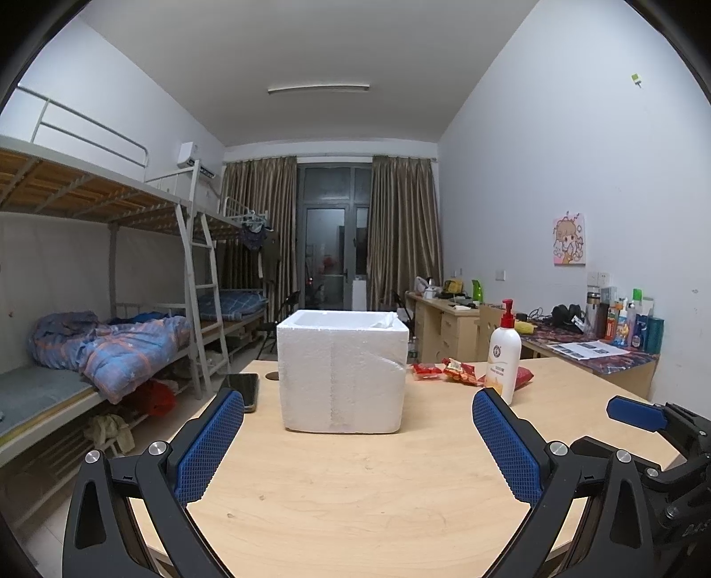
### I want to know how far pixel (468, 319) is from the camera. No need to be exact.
6 ft.

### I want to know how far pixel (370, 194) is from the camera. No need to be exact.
12 ft.

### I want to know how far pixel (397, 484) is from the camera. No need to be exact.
1 ft.

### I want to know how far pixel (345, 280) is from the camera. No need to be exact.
13 ft.

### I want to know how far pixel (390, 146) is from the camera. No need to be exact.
12 ft.

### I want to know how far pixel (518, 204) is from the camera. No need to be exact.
6 ft.

